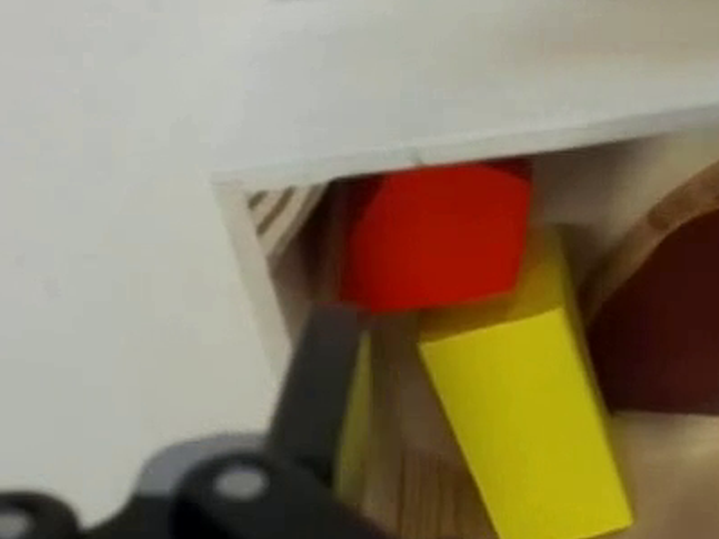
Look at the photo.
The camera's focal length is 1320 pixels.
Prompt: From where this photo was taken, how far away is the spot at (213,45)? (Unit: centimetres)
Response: 26.1 cm.

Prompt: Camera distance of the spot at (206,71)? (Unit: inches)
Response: 10.4 in.

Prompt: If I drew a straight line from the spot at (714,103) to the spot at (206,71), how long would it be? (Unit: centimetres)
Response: 11.2 cm.

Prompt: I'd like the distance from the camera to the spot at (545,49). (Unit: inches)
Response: 8.4 in.

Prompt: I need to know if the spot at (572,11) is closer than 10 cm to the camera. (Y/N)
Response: N.

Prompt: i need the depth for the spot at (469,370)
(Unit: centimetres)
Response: 25.8 cm.

